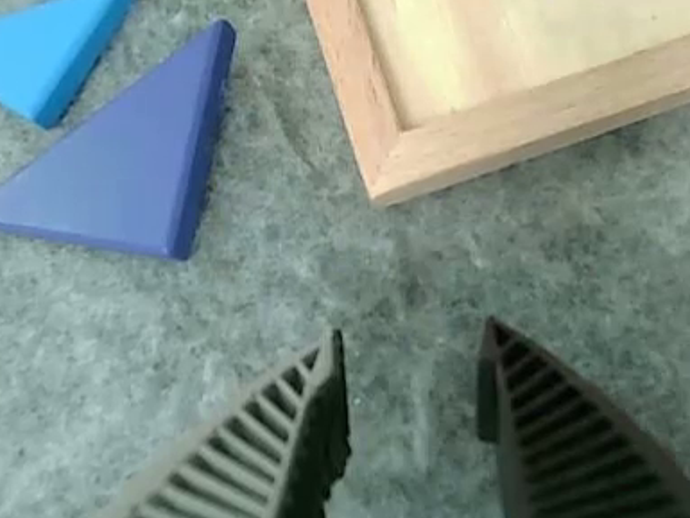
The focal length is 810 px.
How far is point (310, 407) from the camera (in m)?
0.106
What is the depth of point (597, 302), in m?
0.140
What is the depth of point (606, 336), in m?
0.139
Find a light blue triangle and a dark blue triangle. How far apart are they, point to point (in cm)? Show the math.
Light blue triangle: pixel (27, 58), depth: about 15.7 cm
Dark blue triangle: pixel (119, 187), depth: about 15.0 cm
Offset in the image plane: about 3.3 cm
Depth offset = 15.7 - 15.0 = 0.7 cm
Distance = sqrt(offset in the image plane^2 + depth offset^2) = sqrt(3.3^2 + 0.7^2) = 3.4 cm
